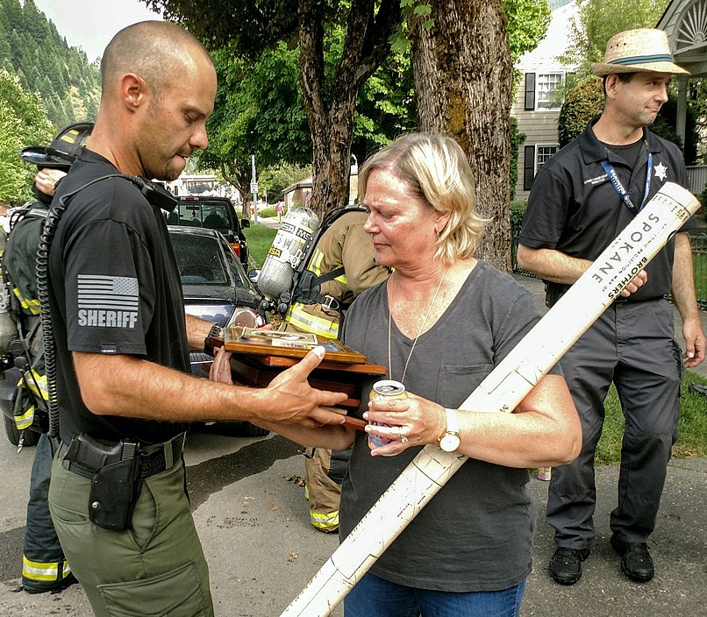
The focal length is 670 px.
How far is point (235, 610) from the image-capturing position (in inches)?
130

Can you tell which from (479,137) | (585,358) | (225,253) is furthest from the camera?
(225,253)

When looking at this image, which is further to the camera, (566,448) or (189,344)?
(189,344)

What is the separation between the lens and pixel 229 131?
68.8ft

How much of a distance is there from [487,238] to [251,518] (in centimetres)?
248

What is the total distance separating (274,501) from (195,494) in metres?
0.60

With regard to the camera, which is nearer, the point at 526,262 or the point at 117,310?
the point at 117,310

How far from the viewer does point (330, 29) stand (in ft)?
46.8

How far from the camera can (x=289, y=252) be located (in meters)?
4.29

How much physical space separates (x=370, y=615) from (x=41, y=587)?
2.41m

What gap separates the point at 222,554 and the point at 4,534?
1.49m

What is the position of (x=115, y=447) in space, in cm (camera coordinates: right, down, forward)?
(-64, 38, 180)

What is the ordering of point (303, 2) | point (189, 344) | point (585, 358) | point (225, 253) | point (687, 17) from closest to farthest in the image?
point (189, 344) → point (585, 358) → point (225, 253) → point (303, 2) → point (687, 17)

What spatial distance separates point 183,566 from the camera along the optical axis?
1.89m

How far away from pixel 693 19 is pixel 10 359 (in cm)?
2064

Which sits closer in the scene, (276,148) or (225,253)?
(225,253)

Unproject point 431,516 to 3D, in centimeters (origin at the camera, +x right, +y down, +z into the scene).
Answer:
(21, 55, 177)

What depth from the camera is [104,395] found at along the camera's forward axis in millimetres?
1604

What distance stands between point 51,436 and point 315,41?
9.76 metres

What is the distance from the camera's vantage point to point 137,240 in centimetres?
165

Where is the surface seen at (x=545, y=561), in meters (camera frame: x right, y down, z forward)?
(1.03, 1.35, 3.57)

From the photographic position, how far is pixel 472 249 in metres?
1.89

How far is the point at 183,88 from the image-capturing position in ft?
5.86
